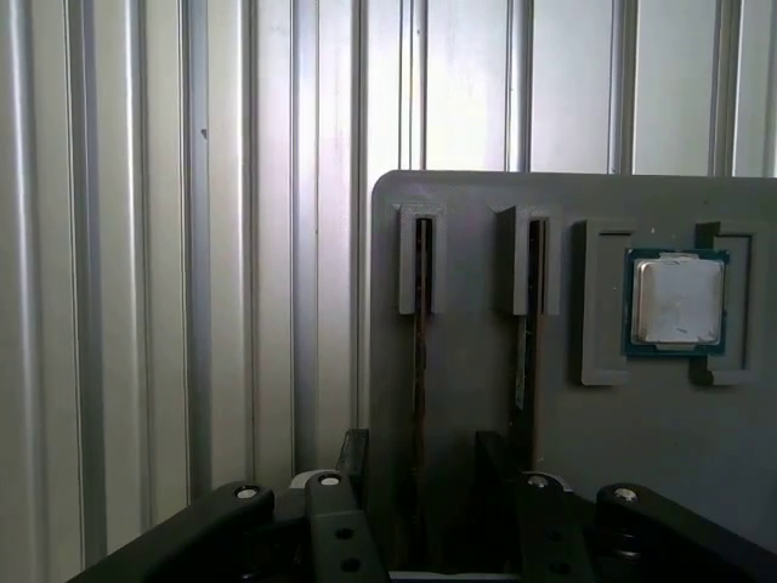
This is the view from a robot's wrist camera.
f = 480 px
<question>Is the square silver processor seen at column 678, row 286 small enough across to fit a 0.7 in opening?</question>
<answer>No</answer>
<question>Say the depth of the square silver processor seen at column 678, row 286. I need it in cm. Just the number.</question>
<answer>16.3</answer>
